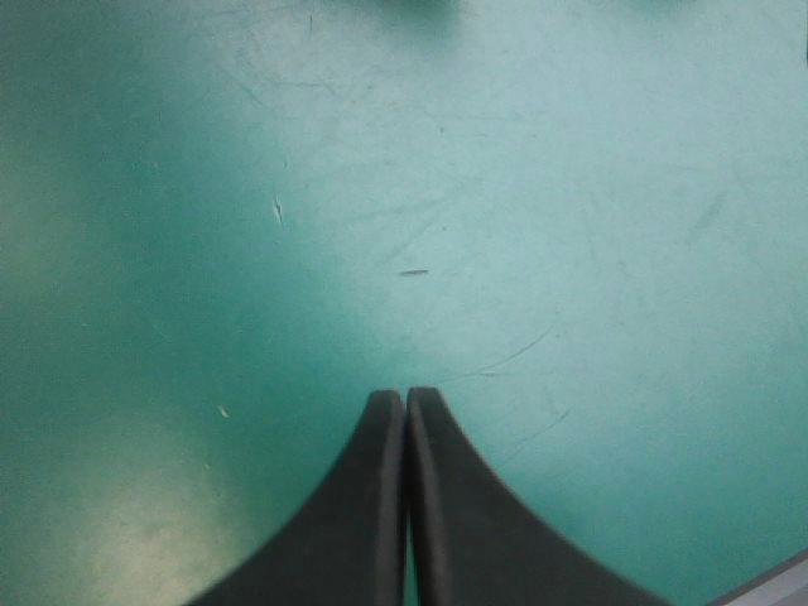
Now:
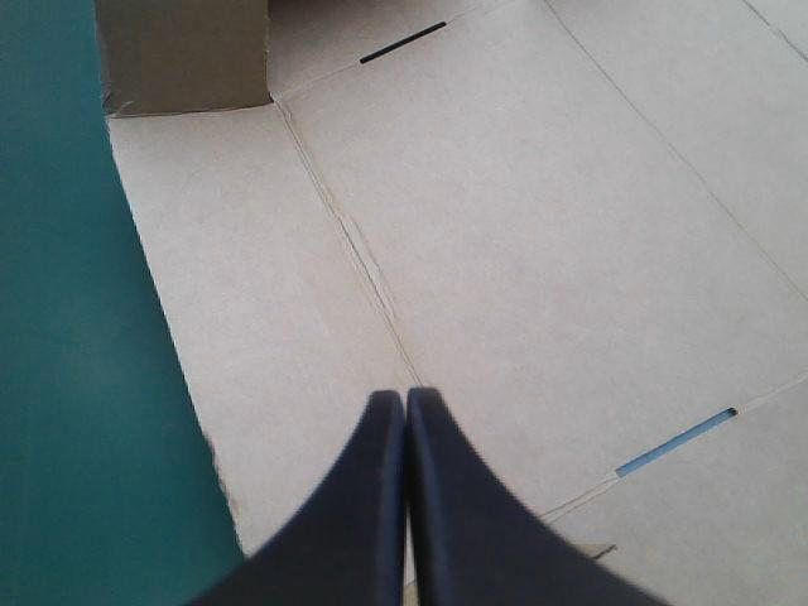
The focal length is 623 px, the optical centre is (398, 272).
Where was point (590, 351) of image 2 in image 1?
[530, 125]
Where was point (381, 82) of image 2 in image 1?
out of view
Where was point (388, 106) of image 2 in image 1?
out of view
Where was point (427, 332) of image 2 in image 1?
[308, 99]
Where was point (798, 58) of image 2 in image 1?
out of view
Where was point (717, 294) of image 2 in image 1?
[703, 48]
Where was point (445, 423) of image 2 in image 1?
on the gripper
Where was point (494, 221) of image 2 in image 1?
out of view
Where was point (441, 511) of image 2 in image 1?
on the gripper
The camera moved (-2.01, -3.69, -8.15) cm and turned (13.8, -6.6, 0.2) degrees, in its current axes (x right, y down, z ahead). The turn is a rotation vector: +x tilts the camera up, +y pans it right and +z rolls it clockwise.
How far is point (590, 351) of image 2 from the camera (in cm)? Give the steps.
Same point in image 1: (530, 125)
Lens distortion: small
With the camera's turn undone = (530, 125) rotated by (-13.8, 6.6, -0.2) degrees = (602, 275)
Parallax in y = 275 - 351 = -76 px
Pixels from centre = 275 - 272 = 3 px
Depth = (focal length * move down - pixels from centre * move ahead) / parallax = (623 * (-3.69) - 3 * (-8.15)) / (-76) = (-2298.87 - (-24.45)) / (-76) = -2274.42 / (-76) = 29.9 cm
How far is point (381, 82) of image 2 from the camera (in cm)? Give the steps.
Same point in image 1: out of view, so can't triangulate
Depth by eye ≈ 39.1 cm
